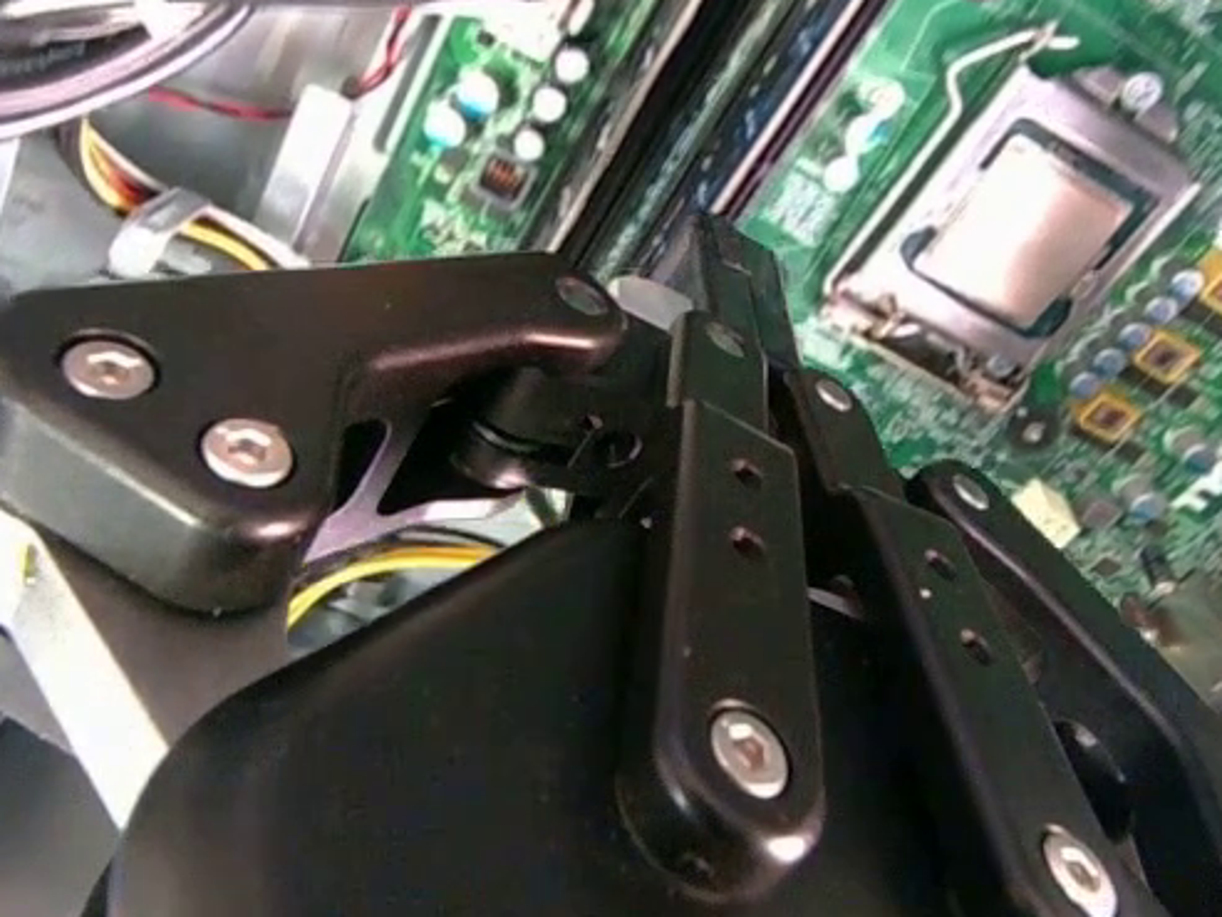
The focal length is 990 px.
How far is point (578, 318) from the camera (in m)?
0.117
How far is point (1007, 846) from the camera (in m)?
0.067
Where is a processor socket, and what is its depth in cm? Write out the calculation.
Location: (982, 263)
Edge pixels: (892, 354), (1129, 117)
Span in the image = sqrt((1129 - 892)^2 + (354 - 117)^2) = 335 px
True span ≈ 6.6 cm
Distance = focal length * true span / span in the image = 990 * 6.6 / 335 = 19.5 cm
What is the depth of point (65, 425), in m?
0.069
